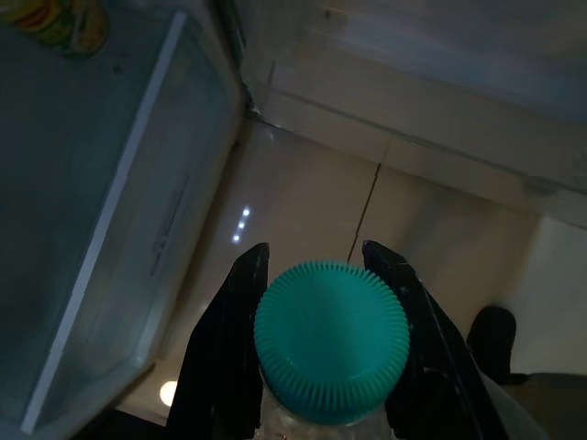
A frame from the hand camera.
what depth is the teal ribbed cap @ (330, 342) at 6.6 cm
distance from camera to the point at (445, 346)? 6.8 cm
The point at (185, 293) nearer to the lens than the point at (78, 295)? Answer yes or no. No
